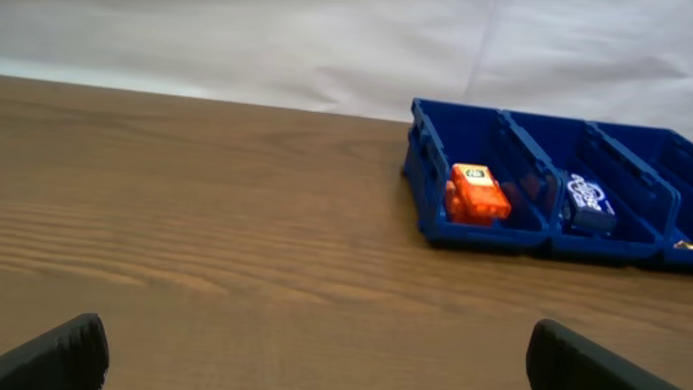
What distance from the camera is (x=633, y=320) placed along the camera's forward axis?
0.364 meters

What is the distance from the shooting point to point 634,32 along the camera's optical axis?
0.590 meters

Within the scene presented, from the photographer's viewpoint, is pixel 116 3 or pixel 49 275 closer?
pixel 49 275

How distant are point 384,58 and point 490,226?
0.944 feet

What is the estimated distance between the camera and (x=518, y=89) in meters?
0.617

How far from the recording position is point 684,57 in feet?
2.012

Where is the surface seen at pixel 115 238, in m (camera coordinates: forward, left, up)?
(0.337, 0.187, -0.035)

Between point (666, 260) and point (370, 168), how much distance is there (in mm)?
283

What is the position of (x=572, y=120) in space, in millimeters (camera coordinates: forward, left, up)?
(507, -251, 84)

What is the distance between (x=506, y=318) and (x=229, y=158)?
1.022ft

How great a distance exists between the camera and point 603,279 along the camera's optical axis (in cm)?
40.4

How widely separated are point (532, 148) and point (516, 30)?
238 mm

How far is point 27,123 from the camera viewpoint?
462mm

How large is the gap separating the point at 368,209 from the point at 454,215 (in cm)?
8.1

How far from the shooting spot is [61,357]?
0.081 meters

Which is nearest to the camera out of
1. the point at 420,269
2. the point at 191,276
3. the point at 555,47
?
the point at 191,276

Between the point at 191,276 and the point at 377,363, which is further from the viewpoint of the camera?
the point at 191,276

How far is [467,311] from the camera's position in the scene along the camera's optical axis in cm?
34.1

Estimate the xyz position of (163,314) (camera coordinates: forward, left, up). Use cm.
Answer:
(28.6, 12.4, -8.0)

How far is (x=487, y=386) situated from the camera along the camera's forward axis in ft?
0.941

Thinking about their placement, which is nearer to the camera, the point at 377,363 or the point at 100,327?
the point at 100,327

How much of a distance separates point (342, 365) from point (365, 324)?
0.038 metres

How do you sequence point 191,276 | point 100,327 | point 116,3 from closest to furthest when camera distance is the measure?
point 100,327, point 191,276, point 116,3
